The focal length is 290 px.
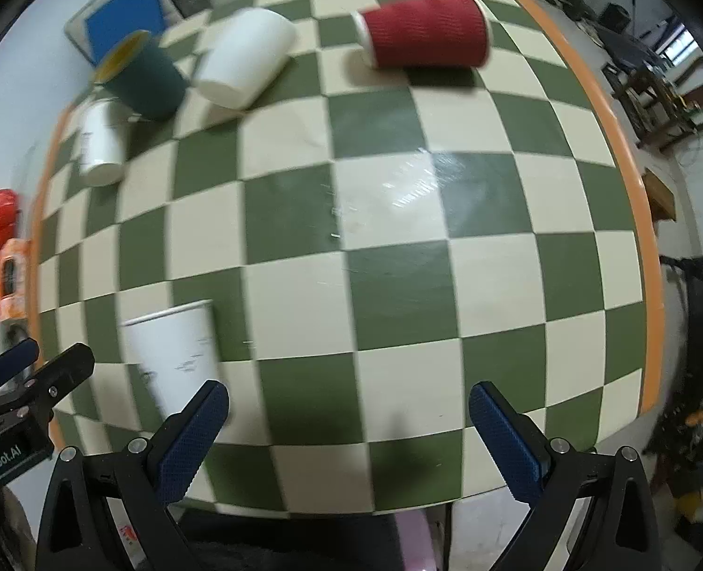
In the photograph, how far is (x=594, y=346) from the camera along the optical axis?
0.693ft

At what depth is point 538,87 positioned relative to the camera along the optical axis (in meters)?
0.232

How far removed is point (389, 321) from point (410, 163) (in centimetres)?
13.8

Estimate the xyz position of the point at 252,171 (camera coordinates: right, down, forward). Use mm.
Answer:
(-87, -102, 232)

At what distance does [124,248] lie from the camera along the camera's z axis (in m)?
0.232

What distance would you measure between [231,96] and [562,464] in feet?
1.092

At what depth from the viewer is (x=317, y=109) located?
240 millimetres

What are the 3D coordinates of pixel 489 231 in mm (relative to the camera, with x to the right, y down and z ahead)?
(120, -48, 229)

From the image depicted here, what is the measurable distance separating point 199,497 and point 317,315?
23.8 cm

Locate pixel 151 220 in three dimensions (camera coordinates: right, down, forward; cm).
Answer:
(-19.7, -6.7, 23.2)

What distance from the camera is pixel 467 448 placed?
215mm

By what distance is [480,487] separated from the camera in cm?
21.1

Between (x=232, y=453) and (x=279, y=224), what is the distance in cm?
21.0

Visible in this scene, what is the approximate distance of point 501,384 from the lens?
21.9cm

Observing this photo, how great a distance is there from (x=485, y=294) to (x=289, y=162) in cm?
20.3

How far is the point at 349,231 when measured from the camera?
23.5cm

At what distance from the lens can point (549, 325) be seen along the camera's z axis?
219 mm

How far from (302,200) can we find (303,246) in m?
0.039
